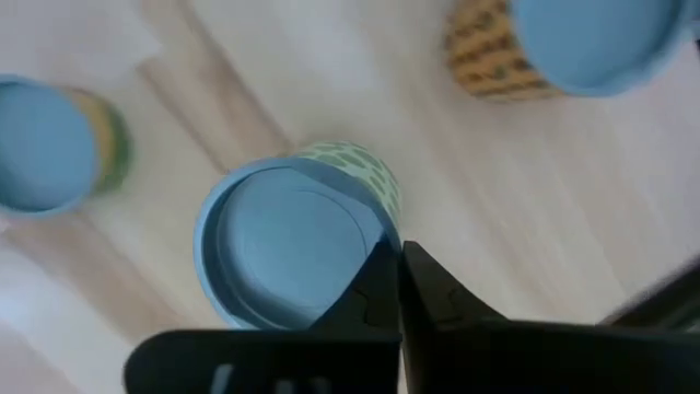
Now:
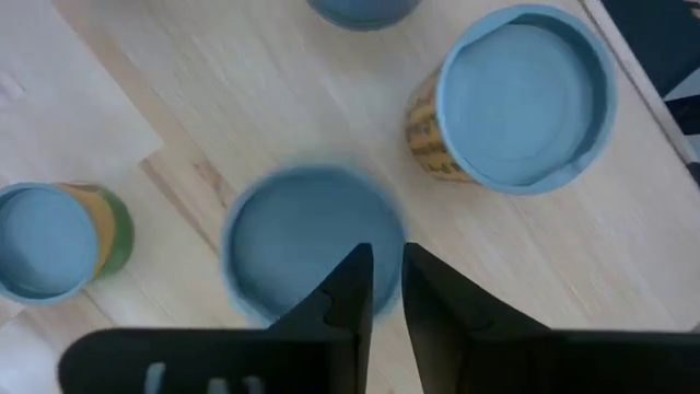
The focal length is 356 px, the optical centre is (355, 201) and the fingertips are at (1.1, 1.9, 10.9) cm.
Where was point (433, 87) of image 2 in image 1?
out of view
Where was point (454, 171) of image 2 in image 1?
[513, 73]
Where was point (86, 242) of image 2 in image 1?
[85, 153]
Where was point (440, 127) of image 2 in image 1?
[513, 15]
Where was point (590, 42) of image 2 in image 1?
out of view
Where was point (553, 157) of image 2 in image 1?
[623, 59]
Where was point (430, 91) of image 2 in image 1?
out of view
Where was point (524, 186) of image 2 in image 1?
[594, 87]
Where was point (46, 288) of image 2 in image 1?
[34, 200]
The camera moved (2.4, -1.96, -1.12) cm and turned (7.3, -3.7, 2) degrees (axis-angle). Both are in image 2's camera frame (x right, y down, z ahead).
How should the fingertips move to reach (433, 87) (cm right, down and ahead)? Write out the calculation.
Same point in image 1: out of view, so can't triangulate
Estimated depth: about 12.5 cm
Right of the camera = (x - centre x) * depth / focal length = (433 - 355) * 12.5 / 356 = 2.7 cm
Down from the camera = (y - centre y) * depth / focal length = (87 - 201) * 12.5 / 356 = -4.0 cm
From the fingertips = (right, down, depth) - fingertips = (2.7, -4.0, 12.5) - (1.1, 1.9, 10.9) = (1.6, -5.9, 1.6) cm
Would the fingertips close on that exact spot? no
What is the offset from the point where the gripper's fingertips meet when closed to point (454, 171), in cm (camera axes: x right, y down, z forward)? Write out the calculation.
Same point in image 1: (513, 73)
Lens distortion: small
Without the rotation = (513, 73) rotated by (-7.3, 3.7, -2) degrees = (531, 113)
Shift in x = 531 - 454 = 77 px
Pixels from centre = 531 - 355 = 176 px
Depth = (focal length * move right - pixels from centre * move ahead) / shift = (356 * 2.4 - 176 * (-1.12)) / 77 = (854.4 - (-197.12)) / 77 = 1051.52 / 77 = 13.7 cm
Right of the camera = (x - centre x) * depth / focal length = (454 - 355) * 13.7 / 356 = 3.8 cm
Down from the camera = (y - centre y) * depth / focal length = (171 - 201) * 13.7 / 356 = -1.2 cm
From the fingertips = (right, down, depth) - fingertips = (3.8, -1.2, 13.7) - (1.1, 1.9, 10.9) = (2.7, -3.1, 2.8) cm
Would the fingertips close on that exact spot? no
